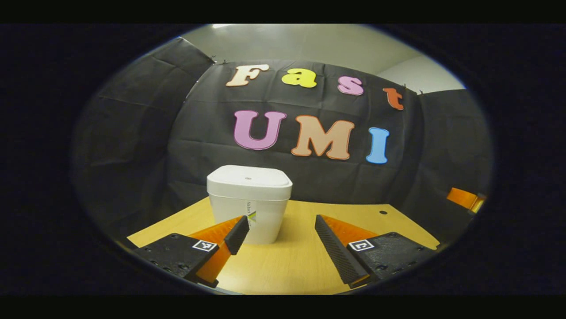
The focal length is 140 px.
The camera is separated from the desk seen at 304,261 by 312 millimetres.
The camera sees the point at 219,198 at a depth of 314 millimetres.
distance from the whole bin seen at 247,208 to the point at 190,170 is roughly 713 millimetres
The whole bin seen at 247,208 is at a depth of 329 millimetres.
